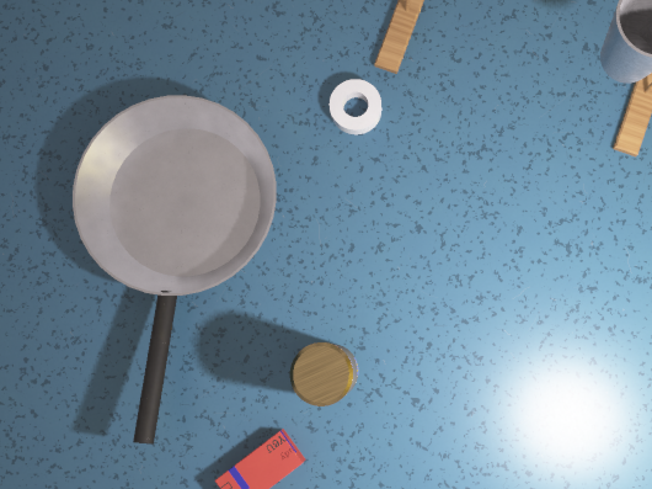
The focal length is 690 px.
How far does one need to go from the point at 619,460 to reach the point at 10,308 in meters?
0.76

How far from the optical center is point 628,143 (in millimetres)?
828

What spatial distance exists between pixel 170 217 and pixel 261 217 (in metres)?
0.12

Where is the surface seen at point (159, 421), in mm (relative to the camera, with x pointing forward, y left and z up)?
(841, 199, -213)

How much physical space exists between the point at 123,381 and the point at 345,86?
44.8cm

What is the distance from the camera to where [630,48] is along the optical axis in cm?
62.2

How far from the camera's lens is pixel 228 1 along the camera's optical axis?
917mm

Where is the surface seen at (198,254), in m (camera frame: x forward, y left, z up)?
(0.865, 0.155, -0.013)

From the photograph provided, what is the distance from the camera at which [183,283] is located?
0.84 meters

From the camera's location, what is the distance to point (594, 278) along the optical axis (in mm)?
818

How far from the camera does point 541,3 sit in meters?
0.88

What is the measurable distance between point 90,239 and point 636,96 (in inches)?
26.93

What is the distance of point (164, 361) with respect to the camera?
2.621ft

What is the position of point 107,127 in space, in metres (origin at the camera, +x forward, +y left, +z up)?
(0.859, 0.258, 0.138)

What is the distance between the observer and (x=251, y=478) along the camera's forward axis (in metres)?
0.79

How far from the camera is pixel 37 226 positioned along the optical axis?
0.89m

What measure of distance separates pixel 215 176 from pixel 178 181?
0.05 metres

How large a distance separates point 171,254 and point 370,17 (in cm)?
39.0
